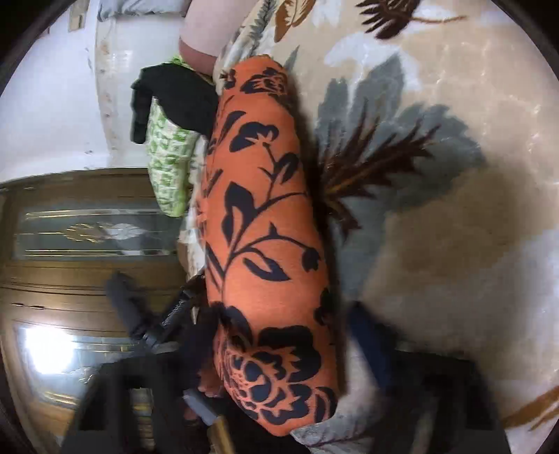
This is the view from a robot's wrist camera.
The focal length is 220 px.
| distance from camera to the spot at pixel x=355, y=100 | 10.8 cm. |
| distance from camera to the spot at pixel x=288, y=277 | 9.8 cm. |
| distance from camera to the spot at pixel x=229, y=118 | 12.3 cm. |
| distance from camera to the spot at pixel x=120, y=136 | 82.8 cm. |
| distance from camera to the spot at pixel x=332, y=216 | 13.4 cm. |
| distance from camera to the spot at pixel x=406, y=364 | 6.6 cm. |
